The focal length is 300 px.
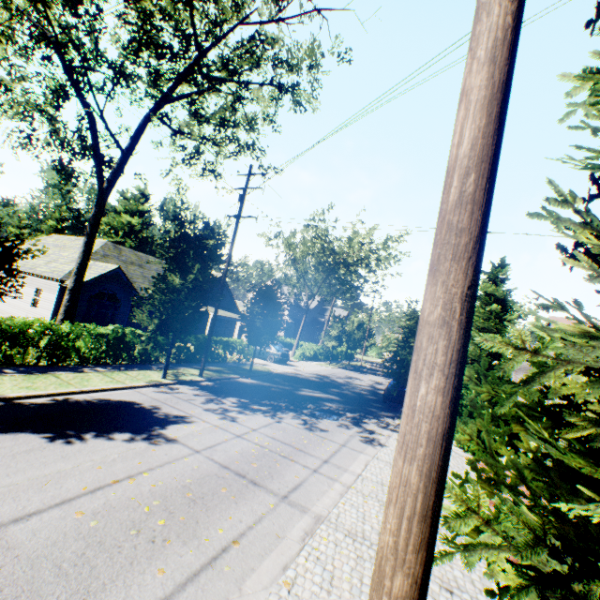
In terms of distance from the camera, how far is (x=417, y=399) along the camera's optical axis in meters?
1.26

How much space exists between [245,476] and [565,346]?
7056 millimetres

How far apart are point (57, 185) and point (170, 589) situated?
301 ft

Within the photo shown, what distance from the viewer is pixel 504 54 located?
1.35 meters

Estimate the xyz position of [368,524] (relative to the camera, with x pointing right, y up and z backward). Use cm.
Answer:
(145, -473, -632)

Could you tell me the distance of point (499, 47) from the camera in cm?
136

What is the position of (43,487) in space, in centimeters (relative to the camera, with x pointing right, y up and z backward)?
(-459, -337, -537)

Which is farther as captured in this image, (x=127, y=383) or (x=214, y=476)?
(x=127, y=383)

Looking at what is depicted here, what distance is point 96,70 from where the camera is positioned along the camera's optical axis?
15703 millimetres

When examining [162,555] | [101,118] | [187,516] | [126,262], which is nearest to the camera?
[162,555]

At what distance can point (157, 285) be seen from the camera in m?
13.4

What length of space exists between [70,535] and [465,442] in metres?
5.71

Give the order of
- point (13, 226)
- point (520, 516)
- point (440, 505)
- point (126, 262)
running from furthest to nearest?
point (13, 226) → point (126, 262) → point (520, 516) → point (440, 505)

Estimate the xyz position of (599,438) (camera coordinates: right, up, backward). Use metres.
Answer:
(2.38, -1.10, -2.39)

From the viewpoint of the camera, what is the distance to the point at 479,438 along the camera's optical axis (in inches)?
497

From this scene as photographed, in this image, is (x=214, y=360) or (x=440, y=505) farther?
(x=214, y=360)

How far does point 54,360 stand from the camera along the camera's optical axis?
43.3ft

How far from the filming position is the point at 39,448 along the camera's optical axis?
654cm

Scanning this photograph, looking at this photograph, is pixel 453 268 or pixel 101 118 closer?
pixel 453 268

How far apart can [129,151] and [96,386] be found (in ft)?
39.1

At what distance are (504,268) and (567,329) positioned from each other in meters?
33.0

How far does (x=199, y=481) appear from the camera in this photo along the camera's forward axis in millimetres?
6590

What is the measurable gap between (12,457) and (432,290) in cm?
857
